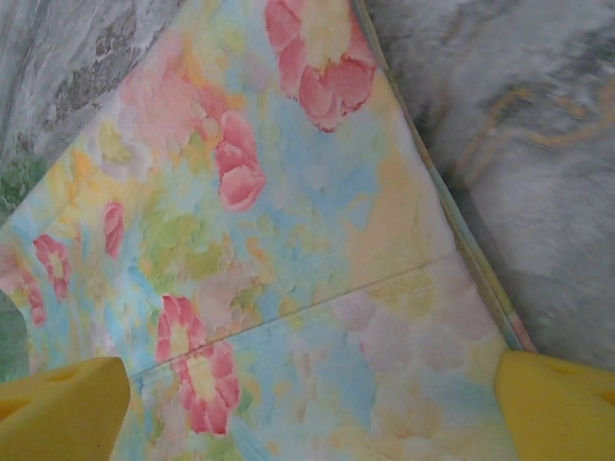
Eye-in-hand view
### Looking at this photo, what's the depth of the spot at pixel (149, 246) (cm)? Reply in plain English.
Maybe 18.2 cm.

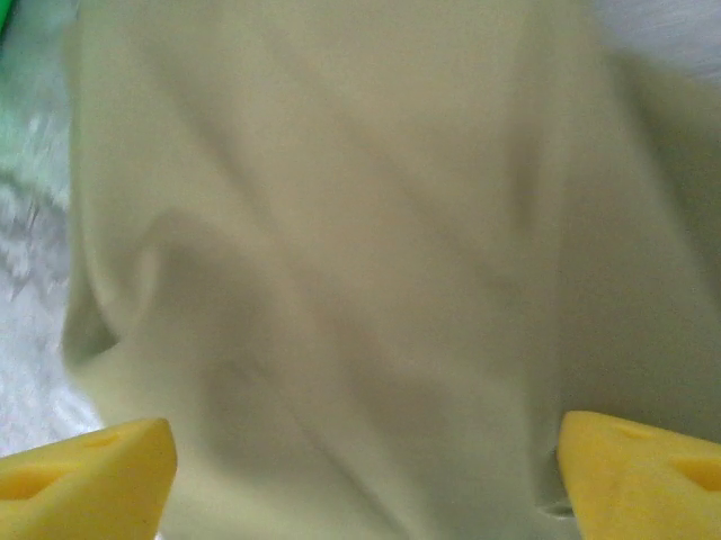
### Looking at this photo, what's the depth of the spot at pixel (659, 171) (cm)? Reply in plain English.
Maybe 14.2 cm.

